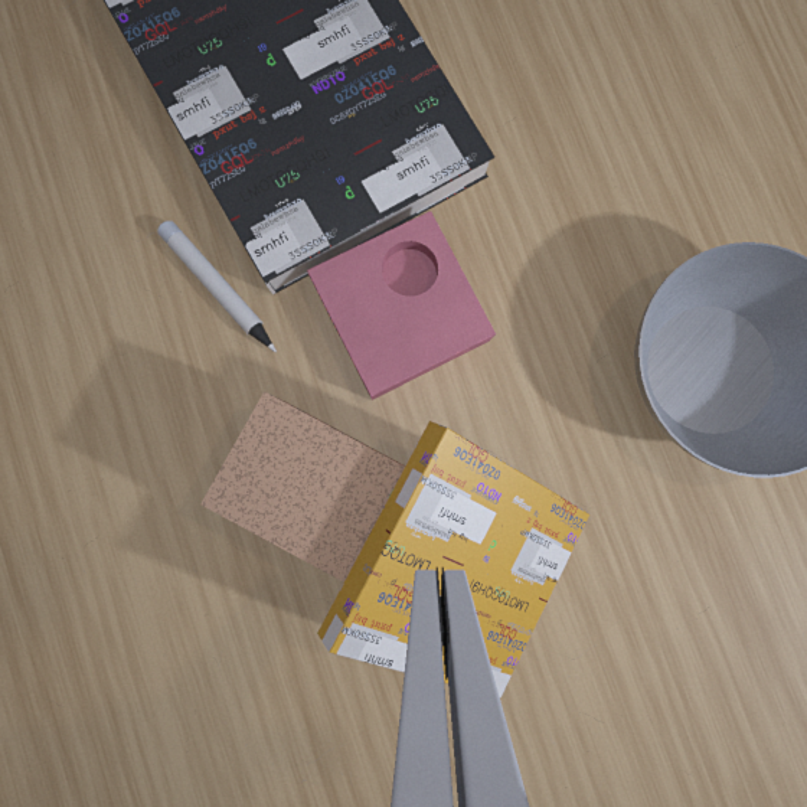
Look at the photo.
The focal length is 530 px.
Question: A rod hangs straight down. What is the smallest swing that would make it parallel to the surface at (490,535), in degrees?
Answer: 59 degrees.

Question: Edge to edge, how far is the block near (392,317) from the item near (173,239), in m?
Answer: 0.037 m.

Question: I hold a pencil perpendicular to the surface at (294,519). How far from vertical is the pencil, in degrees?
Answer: 0 degrees.

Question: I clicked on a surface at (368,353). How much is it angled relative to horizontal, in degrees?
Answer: 0 degrees.

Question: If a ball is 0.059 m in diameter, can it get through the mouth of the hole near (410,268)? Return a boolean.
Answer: False

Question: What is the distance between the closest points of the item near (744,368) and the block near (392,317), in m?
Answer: 0.076 m.

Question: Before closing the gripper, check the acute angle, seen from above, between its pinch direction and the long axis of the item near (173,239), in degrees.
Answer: 48 degrees.

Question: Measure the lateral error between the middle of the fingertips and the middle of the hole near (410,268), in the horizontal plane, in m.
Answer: 0.148 m.

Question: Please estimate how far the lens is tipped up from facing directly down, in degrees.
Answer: 5 degrees.

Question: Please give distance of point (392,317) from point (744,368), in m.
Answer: 0.219 m.

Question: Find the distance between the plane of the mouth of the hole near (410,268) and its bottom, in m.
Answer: 0.013 m.

